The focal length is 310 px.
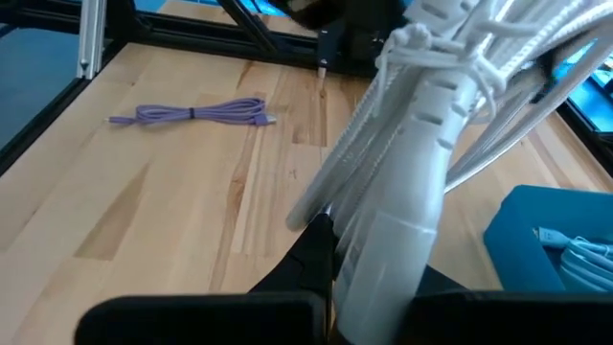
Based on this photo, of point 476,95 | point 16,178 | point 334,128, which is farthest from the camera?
point 334,128

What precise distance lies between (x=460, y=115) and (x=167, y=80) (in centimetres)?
43.9

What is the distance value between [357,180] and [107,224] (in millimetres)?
270

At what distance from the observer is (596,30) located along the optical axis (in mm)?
89

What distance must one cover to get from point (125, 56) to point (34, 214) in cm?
27.2

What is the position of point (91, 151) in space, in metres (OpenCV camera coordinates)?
(-0.233, -0.022, 0.324)

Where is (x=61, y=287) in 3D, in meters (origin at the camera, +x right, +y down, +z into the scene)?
(-0.192, 0.088, 0.234)

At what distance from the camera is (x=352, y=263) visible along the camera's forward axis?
68 millimetres

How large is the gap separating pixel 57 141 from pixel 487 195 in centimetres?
48.4

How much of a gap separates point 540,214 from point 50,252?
17.74 inches

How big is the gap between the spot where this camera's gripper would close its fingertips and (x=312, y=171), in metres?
0.244

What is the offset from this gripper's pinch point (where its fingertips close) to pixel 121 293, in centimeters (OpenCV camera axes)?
(-15.9, 7.5, 12.8)

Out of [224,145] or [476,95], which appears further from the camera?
[224,145]

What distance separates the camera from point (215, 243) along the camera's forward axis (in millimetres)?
276

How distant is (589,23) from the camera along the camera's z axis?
0.281 ft

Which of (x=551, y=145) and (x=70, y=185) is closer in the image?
(x=70, y=185)

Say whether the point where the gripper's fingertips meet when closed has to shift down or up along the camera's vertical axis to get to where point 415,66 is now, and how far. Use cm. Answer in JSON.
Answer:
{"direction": "up", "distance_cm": 4.5}

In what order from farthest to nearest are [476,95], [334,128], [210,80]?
[210,80], [334,128], [476,95]

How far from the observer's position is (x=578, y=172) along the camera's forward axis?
0.424 m

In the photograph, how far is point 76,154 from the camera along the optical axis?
0.318m

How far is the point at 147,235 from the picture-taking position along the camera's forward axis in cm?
27.2

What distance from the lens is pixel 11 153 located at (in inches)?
12.09

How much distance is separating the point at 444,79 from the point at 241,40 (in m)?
0.482

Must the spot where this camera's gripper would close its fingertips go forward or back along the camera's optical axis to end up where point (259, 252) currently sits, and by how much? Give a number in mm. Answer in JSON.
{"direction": "forward", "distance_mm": 169}

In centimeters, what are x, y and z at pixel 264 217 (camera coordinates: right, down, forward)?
(-4.7, 4.3, 30.3)

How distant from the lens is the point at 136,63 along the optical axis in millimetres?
438
